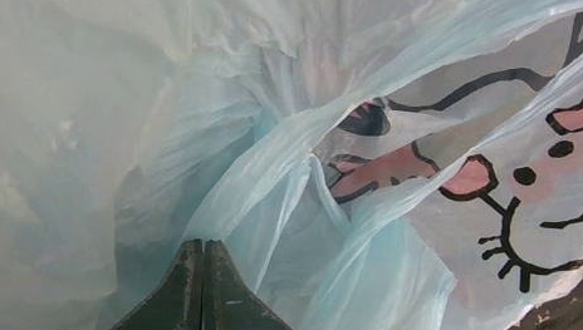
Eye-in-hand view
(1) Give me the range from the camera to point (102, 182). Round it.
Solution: approx. 14 cm
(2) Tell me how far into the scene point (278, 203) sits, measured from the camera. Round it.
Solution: approx. 16 cm
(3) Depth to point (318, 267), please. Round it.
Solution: approx. 17 cm
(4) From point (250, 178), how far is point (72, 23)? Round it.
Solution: approx. 6 cm
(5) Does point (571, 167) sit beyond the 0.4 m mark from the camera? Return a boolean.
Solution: false
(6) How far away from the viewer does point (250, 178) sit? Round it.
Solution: approx. 15 cm
